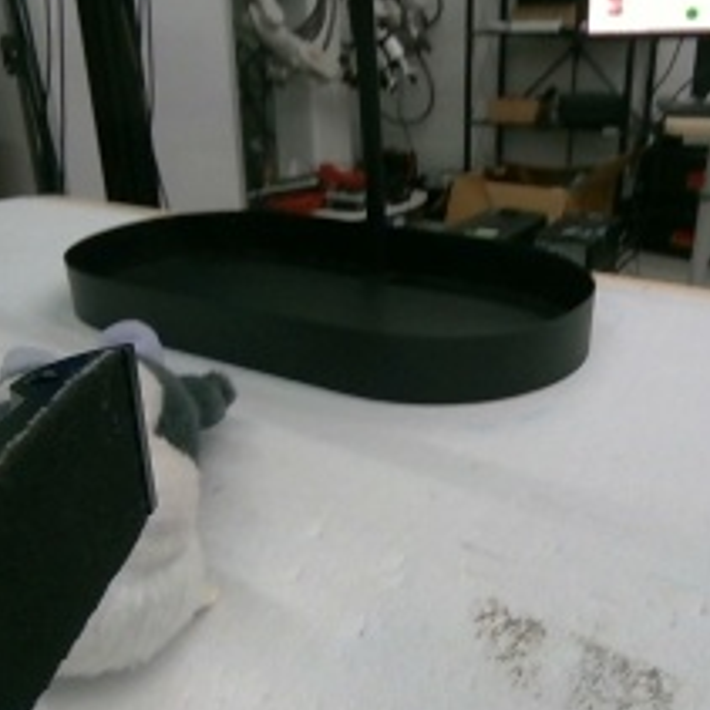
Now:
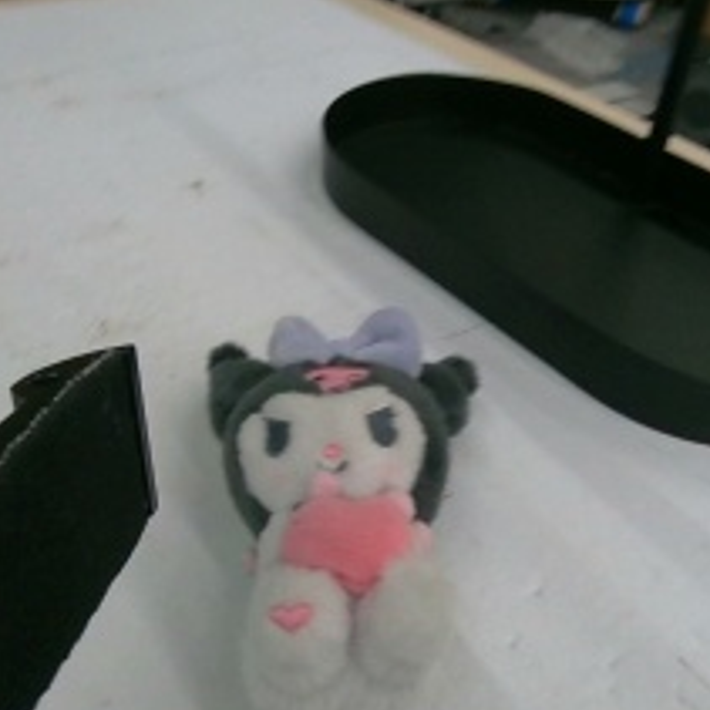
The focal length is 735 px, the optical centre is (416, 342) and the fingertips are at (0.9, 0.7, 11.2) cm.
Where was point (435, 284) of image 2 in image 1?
[192, 354]
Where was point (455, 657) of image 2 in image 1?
[239, 599]
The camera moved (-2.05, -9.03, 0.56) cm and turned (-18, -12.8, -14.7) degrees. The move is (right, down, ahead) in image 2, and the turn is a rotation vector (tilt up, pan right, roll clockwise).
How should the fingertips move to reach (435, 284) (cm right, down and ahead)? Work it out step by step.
Same point in image 1: (192, 354)
Lens distortion: small
Without the rotation = (192, 354) rotated by (18, 12.8, 14.7) degrees = (389, 84)
Shift in y = 84 - 284 = -200 px
Pixels from centre = 84 - 342 = -258 px
Depth = (focal length * move down - pixels from centre * move ahead) / shift = (735 * (-9.03) - (-258) * 0.56) / (-200) = (-6637.05 - (-144.48)) / (-200) = -6492.57 / (-200) = 32.5 cm
Right of the camera = (x - centre x) * depth / focal length = (435 - 416) * 32.5 / 735 = 0.8 cm
Down from the camera = (y - centre y) * depth / focal length = (284 - 342) * 32.5 / 735 = -2.6 cm
Offset = (right, down, depth) - fingertips = (0.8, -2.6, 32.5) - (0.9, 0.7, 11.2) = (-0.1, -3.3, 21.3) cm
Is that point where the fingertips would close? no
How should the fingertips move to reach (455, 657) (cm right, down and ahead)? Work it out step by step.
Same point in image 1: (239, 599)
Lens distortion: small
Without the rotation = (239, 599) rotated by (18, 12.8, 14.7) degrees = (384, 328)
Shift in y = 328 - 657 = -329 px
Pixels from centre = 328 - 342 = -14 px
Depth = (focal length * move down - pixels from centre * move ahead) / shift = (735 * (-9.03) - (-14) * 0.56) / (-329) = (-6637.05 - (-7.84)) / (-329) = -6629.21 / (-329) = 20.1 cm
Right of the camera = (x - centre x) * depth / focal length = (455 - 416) * 20.1 / 735 = 1.1 cm
Down from the camera = (y - centre y) * depth / focal length = (657 - 342) * 20.1 / 735 = 8.6 cm
Offset = (right, down, depth) - fingertips = (1.1, 8.6, 20.1) - (0.9, 0.7, 11.2) = (0.2, 7.9, 8.9) cm
Is that point where the fingertips would close? no
